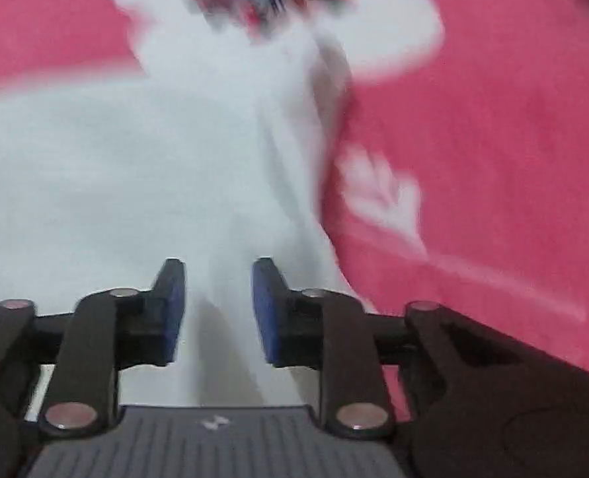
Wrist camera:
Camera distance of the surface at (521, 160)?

It's about 7 in away.

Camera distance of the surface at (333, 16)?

It's about 10 in away.

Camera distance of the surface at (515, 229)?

It's about 7 in away.

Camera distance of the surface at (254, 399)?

It's about 6 in away.

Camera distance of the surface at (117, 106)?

It's about 9 in away.

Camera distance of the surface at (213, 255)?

It's about 7 in away.

